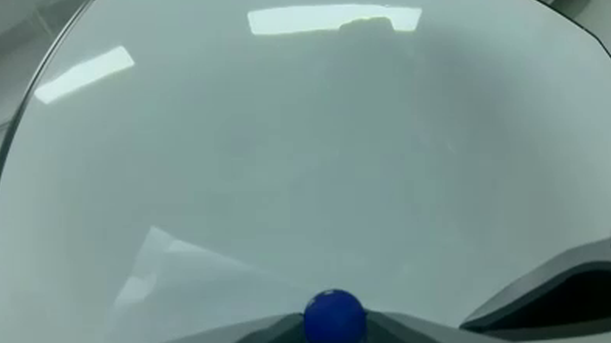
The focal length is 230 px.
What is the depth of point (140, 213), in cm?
10.7
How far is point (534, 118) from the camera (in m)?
0.167
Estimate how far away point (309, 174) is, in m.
0.125
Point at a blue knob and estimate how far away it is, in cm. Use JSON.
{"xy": [334, 322], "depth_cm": 9.9}
